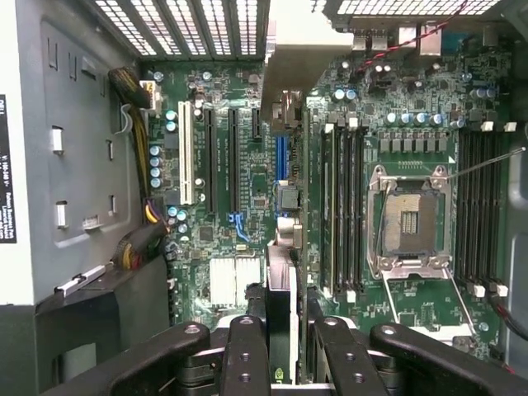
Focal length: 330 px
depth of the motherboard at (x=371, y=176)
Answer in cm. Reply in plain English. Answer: Measured from the camera, the motherboard at (x=371, y=176) is 28.8 centimeters away.
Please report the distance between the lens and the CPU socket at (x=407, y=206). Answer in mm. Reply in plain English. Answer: The depth of the CPU socket at (x=407, y=206) is 289 millimeters.
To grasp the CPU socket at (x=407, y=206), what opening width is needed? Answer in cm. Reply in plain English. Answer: The real width of the CPU socket at (x=407, y=206) is roughly 7.7 centimeters.
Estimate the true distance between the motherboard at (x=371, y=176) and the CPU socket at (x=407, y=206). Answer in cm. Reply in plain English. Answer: The 3D distance between the motherboard at (x=371, y=176) and the CPU socket at (x=407, y=206) comes to 4.2 centimeters.
